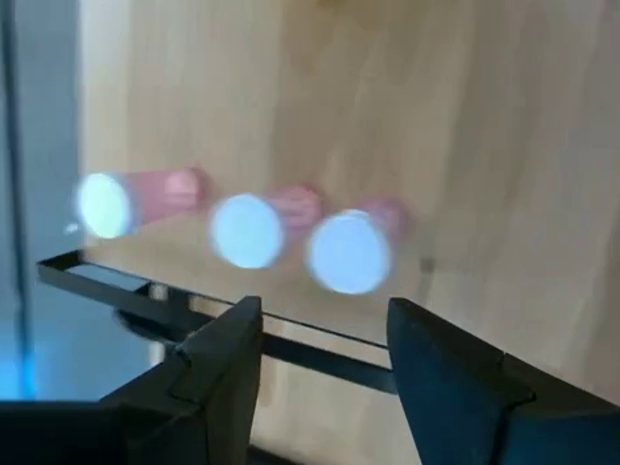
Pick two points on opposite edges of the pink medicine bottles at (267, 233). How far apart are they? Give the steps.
Actual size ≈ 2.3 cm
Edges: (262, 196), (272, 263)
Size in pixels = √((272 - 262)² + (263 - 196)²) = 68 px
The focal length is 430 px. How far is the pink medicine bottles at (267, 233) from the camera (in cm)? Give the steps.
Distance = focal length · actual size / size in pixels = 430 · 2.3 / 68 = 14.5 cm
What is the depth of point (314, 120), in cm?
19.4
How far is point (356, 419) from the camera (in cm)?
40.2
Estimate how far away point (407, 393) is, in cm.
9.3
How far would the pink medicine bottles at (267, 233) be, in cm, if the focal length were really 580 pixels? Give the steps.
Distance = focal length · actual size / size in pixels = 580 · 2.3 / 68 = 19.6 cm
